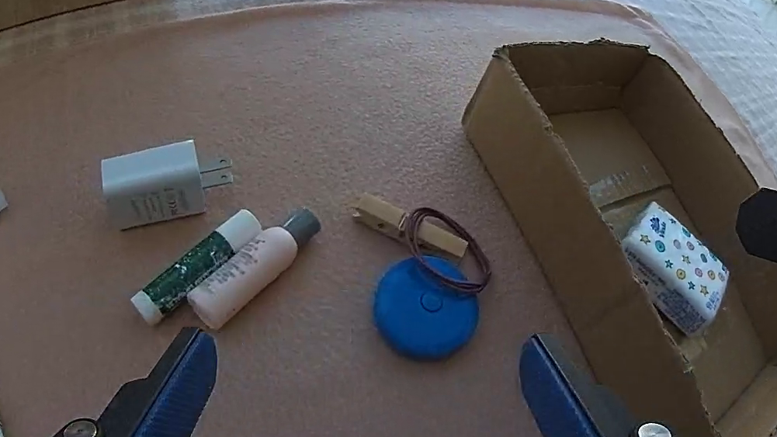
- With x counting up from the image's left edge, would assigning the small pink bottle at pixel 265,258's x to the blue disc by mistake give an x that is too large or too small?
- too small
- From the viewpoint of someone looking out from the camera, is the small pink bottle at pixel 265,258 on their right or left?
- left
